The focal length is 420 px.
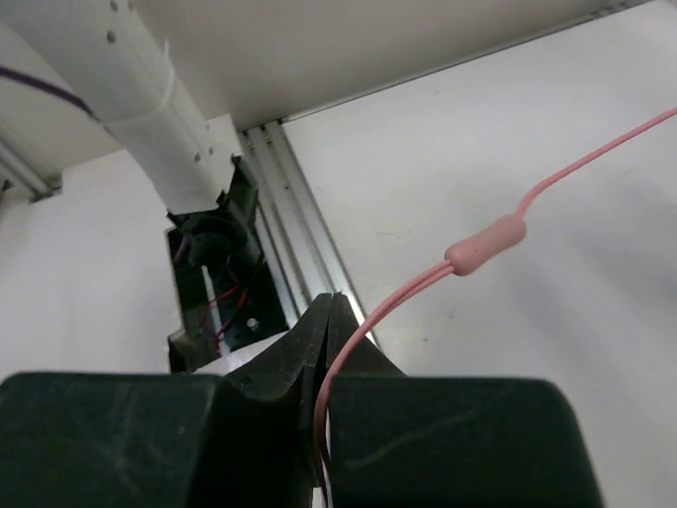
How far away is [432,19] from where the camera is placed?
65.9 cm

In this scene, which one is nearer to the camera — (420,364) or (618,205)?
(420,364)

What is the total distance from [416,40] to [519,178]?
12.14 inches

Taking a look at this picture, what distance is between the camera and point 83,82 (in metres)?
0.261

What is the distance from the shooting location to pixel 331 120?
638 millimetres

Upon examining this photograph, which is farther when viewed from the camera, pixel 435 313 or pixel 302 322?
pixel 435 313

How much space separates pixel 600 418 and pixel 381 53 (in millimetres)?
586

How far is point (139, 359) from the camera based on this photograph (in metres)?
0.448

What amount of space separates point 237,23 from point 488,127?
0.377 m

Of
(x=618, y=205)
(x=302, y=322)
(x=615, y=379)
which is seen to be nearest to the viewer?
(x=302, y=322)

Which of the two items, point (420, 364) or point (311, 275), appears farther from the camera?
point (311, 275)

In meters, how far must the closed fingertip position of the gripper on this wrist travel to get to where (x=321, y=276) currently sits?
0.341

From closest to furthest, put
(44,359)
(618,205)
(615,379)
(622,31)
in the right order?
(615,379) < (44,359) < (618,205) < (622,31)

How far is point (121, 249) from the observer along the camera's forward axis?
536 mm

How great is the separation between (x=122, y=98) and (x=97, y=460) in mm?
301

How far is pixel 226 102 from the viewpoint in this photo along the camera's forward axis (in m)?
0.641

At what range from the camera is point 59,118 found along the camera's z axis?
0.574m

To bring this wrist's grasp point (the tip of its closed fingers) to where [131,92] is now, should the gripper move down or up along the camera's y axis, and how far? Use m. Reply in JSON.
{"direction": "up", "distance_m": 0.124}

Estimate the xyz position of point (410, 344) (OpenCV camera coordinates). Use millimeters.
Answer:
(65, 96, 428)

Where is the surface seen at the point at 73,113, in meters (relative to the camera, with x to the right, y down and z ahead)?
(-0.386, -0.193, 0.577)

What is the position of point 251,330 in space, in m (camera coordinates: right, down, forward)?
(-0.104, 0.086, 0.446)

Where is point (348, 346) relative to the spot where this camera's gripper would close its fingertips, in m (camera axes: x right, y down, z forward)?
(0.006, 0.002, -0.055)

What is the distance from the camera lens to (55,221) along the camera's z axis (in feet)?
1.892

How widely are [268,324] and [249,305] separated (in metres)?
0.034

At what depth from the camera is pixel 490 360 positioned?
40.9 cm

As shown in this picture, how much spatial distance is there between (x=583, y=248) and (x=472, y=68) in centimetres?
36.4

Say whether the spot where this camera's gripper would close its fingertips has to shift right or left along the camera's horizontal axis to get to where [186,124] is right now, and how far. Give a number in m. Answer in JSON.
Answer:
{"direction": "left", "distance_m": 0.116}
